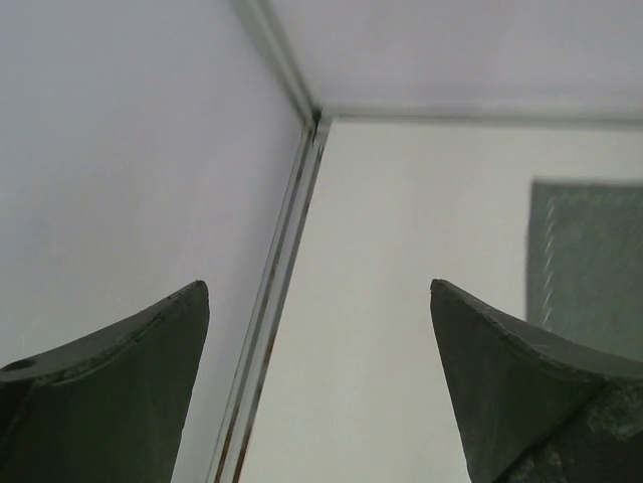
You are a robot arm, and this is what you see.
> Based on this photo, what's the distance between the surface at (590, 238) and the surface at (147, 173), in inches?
~19.1 in
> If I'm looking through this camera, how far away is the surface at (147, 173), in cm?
~37.0 cm
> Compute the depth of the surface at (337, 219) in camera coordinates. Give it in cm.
~55.3 cm
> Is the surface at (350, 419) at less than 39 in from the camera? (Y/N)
Y
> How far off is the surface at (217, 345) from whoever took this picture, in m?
~0.513 m
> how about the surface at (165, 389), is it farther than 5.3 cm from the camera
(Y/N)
Y
